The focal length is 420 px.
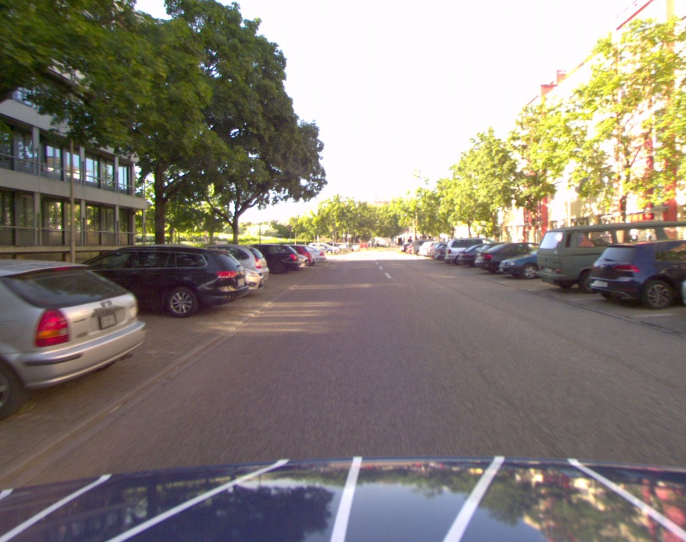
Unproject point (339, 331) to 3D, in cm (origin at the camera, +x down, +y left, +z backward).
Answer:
(112, 6, -797)

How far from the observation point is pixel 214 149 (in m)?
12.0

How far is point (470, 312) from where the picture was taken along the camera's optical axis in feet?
31.3

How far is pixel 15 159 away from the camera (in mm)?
21527

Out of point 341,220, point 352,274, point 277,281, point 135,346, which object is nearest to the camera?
point 135,346

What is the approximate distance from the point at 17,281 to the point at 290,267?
16.8 m

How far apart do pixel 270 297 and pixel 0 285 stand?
9166 mm

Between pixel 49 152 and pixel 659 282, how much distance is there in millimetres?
34735

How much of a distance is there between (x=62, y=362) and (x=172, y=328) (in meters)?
4.70

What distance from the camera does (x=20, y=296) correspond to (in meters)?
4.04

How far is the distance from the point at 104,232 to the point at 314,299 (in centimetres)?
2476

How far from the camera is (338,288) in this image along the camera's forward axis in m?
15.4

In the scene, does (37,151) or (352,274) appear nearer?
(352,274)

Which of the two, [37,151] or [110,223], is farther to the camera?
[110,223]

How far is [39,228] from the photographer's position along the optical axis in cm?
2326

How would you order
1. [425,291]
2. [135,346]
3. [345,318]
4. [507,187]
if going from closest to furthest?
1. [135,346]
2. [345,318]
3. [425,291]
4. [507,187]

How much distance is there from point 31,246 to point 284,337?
21.7 meters

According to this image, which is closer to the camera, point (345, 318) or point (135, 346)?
point (135, 346)

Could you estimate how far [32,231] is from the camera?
958 inches

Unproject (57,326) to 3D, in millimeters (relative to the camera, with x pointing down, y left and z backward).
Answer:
(486, 2561, -3908)

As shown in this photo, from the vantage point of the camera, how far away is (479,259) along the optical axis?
19167mm

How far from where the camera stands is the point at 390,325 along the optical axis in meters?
8.32

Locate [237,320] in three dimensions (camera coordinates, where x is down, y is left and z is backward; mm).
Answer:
(1077, 2333, -9487)
